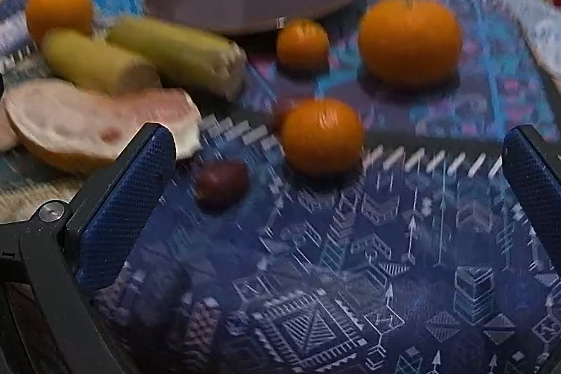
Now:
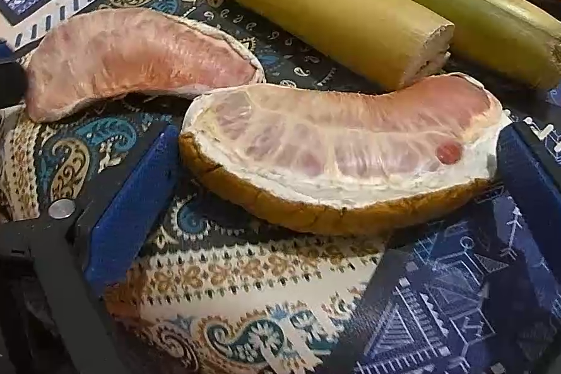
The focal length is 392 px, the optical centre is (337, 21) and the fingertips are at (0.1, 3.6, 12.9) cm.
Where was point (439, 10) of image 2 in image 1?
[149, 54]
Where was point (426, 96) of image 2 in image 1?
[131, 102]
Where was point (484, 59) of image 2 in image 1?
[180, 81]
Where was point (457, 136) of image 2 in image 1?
[126, 125]
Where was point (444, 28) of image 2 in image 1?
[137, 63]
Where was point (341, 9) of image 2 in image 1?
[89, 63]
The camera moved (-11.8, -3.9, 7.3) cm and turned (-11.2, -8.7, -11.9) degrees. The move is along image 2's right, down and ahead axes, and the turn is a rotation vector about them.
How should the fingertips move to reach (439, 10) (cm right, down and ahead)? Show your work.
In image 1: (149, 54)
Lens distortion: too large to triangulate
Depth by eye ≈ 15.5 cm
Right of the camera ≈ 4.2 cm
Down from the camera ≈ -0.4 cm
Offset = (right, down, depth) − fingertips = (4.2, -0.4, 15.5) − (0.1, 3.6, 12.9) = (4.1, -4.0, 2.6) cm
Between the fingers? no
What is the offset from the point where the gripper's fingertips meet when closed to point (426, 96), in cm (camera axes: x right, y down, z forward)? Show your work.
In image 1: (131, 102)
Lens distortion: too large to triangulate
Depth by eye ≈ 12.5 cm
Right of the camera ≈ 3.0 cm
Down from the camera ≈ 2.5 cm
Offset = (right, down, depth) − fingertips = (3.0, 2.5, 12.5) − (0.1, 3.6, 12.9) = (2.9, -1.1, -0.4) cm
Between the fingers? maybe
